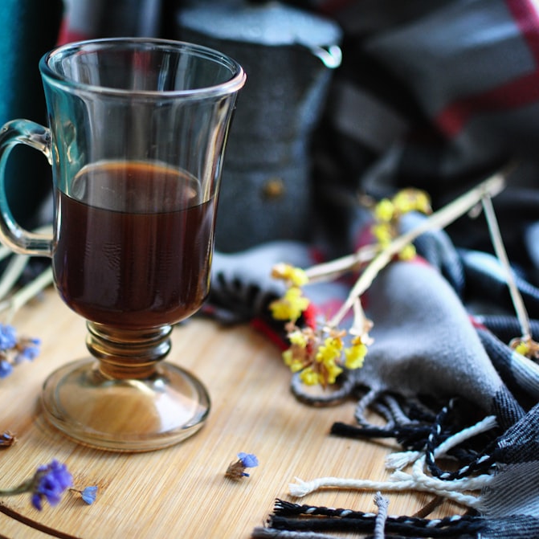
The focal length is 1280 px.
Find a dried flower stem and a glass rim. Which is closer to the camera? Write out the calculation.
Dried flower stem: pixel (417, 231), depth: about 54.6 cm
Glass rim: pixel (137, 46), depth: about 46.6 cm
Compare the depths: 46.6 < 54.6
Answer: glass rim
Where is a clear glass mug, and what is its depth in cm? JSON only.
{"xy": [124, 225], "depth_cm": 43.3}
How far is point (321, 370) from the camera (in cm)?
47.8
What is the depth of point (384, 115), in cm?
63.1
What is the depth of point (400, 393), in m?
0.49
